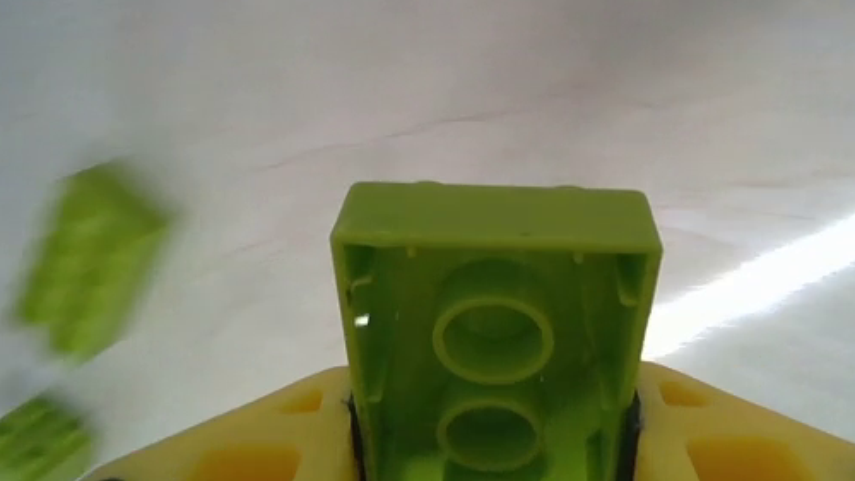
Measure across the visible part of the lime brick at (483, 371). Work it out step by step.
Real size ≈ 3.1 cm
Opposite edges: (351, 371), (635, 371)
Size in the image = 635 - 351 = 284 px
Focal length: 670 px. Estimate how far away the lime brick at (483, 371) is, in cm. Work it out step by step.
Distance = focal length × real size / size in the image = 670 × 3.1 / 284 = 7.3 cm
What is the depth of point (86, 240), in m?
0.21
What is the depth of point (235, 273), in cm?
21.9
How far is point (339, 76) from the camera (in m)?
0.19
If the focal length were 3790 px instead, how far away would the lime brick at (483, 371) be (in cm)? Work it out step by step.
Distance = focal length × real size / size in the image = 3790 × 3.1 / 284 = 41.4 cm
